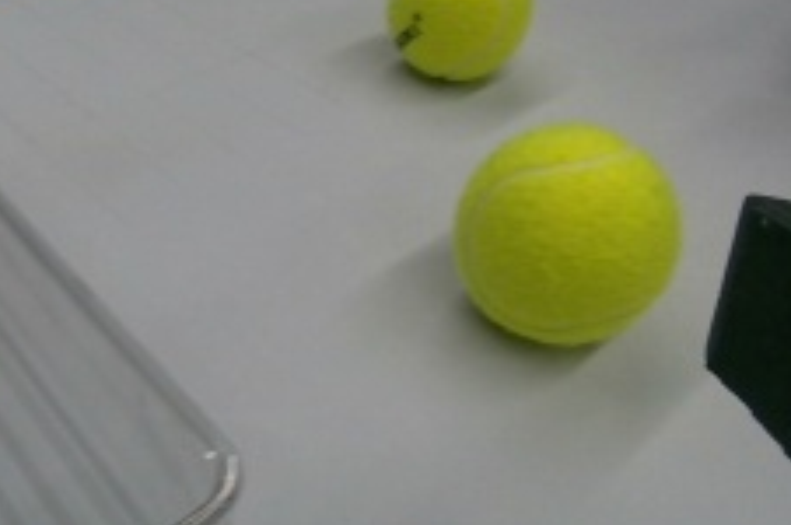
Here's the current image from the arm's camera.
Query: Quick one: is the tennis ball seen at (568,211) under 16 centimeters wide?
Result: Yep.
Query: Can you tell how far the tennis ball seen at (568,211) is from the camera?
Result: Approx. 20.3 centimeters.
